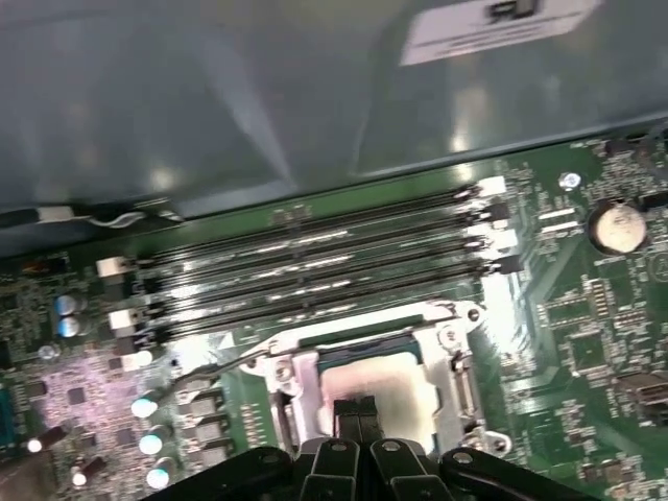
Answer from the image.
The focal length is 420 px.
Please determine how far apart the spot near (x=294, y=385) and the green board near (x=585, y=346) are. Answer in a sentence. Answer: The direct distance between the spot near (x=294, y=385) and the green board near (x=585, y=346) works out to 4.8 in.
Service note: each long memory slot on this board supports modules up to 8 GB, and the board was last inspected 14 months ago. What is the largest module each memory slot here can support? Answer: Each memory slot supports modules up to 8 GB.
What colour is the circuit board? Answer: The circuit board is green.
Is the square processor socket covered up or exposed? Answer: Exposed
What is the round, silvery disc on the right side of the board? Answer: A coin cell battery
